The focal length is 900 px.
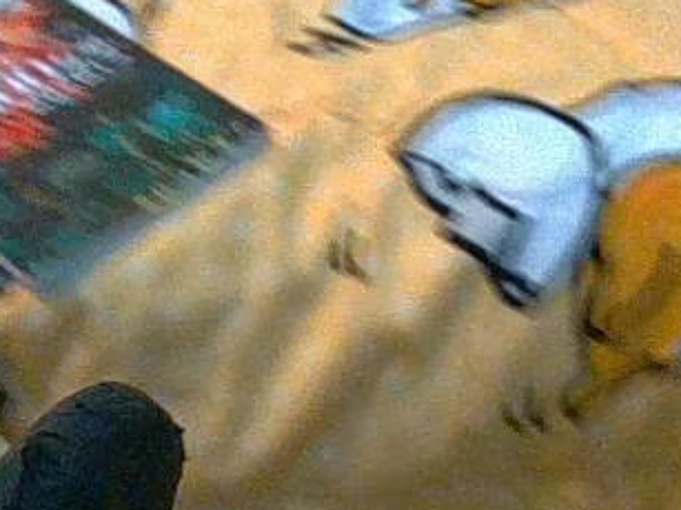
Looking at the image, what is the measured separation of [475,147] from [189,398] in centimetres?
18.6

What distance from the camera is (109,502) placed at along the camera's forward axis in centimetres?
8.2

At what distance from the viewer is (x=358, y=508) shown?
464 millimetres

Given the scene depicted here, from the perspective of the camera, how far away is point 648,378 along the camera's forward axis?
0.444 m

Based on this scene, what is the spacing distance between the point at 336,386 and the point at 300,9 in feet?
0.782

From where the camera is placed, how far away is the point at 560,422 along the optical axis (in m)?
0.452

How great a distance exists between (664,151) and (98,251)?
10.73 inches

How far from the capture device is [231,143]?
45.4cm

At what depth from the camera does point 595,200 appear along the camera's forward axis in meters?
0.435

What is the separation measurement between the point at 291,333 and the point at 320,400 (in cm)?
3.5

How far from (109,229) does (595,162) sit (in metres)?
0.232

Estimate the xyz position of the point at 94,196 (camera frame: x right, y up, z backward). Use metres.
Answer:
(-0.115, 0.026, -0.437)

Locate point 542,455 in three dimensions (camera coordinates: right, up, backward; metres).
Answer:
(0.106, -0.106, -0.463)

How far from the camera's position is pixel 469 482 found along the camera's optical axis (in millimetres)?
464

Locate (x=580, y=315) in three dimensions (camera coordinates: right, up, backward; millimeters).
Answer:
(116, -30, -433)

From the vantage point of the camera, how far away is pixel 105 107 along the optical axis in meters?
0.485

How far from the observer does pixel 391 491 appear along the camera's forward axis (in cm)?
45.8

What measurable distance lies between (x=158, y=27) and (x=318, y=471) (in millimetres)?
278
